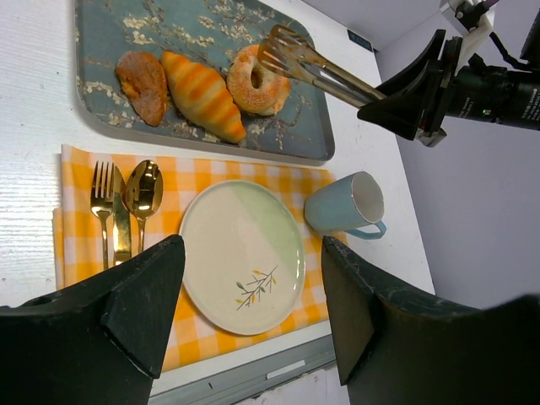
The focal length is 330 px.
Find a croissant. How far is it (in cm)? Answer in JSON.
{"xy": [203, 93], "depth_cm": 43.2}
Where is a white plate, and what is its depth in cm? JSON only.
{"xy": [240, 253], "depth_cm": 45.5}
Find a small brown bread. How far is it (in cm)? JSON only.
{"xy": [141, 82], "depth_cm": 41.0}
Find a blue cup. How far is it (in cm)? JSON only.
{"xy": [350, 204], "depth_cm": 47.9}
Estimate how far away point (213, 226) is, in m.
0.439
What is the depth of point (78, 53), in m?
0.381
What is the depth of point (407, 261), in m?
0.741
